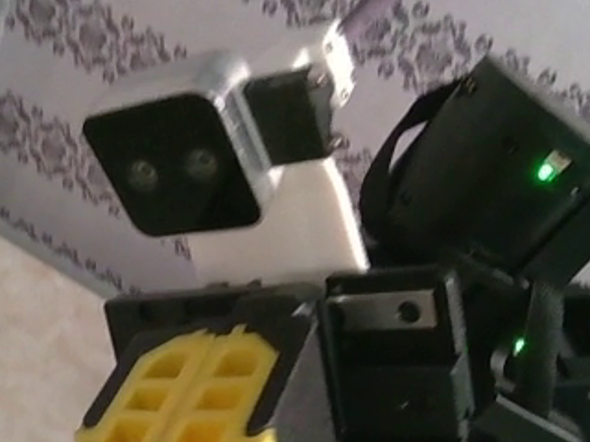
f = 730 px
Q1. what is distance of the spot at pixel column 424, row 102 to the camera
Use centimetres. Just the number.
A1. 27.6

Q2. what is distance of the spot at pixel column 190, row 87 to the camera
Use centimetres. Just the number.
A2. 17.1

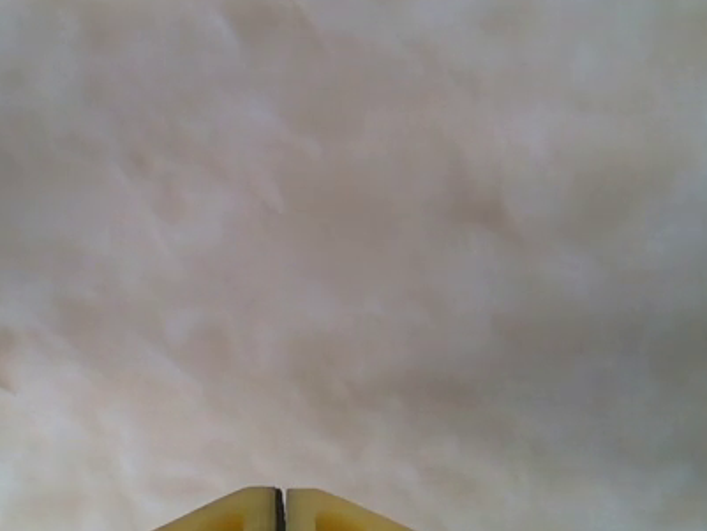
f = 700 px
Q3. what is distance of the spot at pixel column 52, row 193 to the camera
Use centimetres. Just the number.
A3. 30.6

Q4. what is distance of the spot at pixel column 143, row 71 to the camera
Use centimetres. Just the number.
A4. 32.1

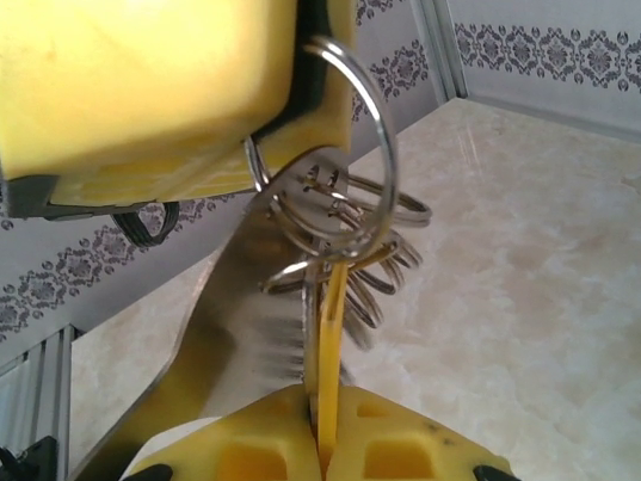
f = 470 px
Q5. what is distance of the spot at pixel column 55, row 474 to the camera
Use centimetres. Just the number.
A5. 49.0

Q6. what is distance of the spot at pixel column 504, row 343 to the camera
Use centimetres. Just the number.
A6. 39.8

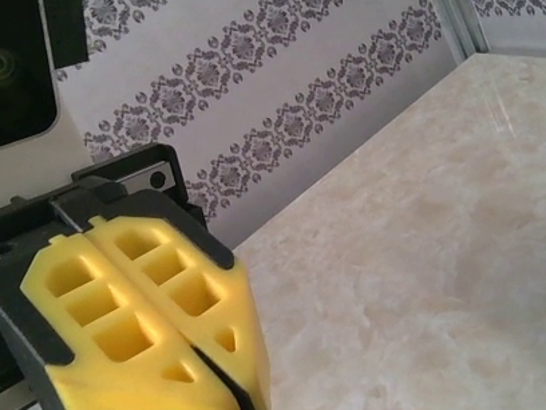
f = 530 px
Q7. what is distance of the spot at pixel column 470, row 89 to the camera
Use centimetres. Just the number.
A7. 72.0

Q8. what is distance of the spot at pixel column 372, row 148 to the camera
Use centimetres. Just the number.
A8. 74.8

